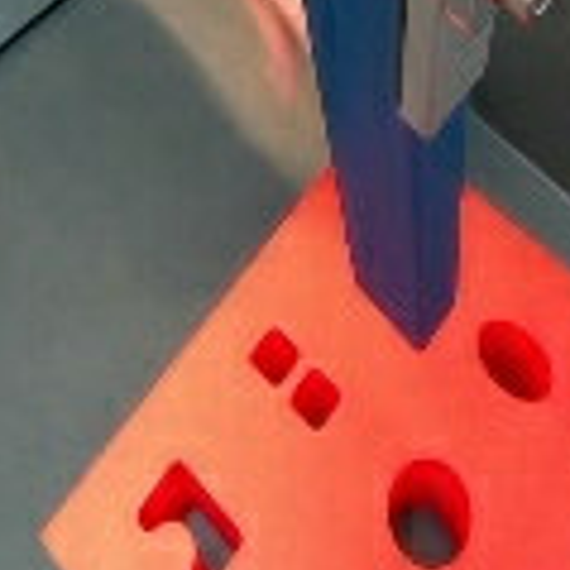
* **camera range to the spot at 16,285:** 43.1 centimetres
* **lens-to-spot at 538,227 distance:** 43.1 centimetres
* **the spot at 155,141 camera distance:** 46.5 centimetres
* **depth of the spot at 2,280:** 43.3 centimetres
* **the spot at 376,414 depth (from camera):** 34.2 centimetres
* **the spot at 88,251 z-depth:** 43.7 centimetres
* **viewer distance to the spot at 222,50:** 49.1 centimetres
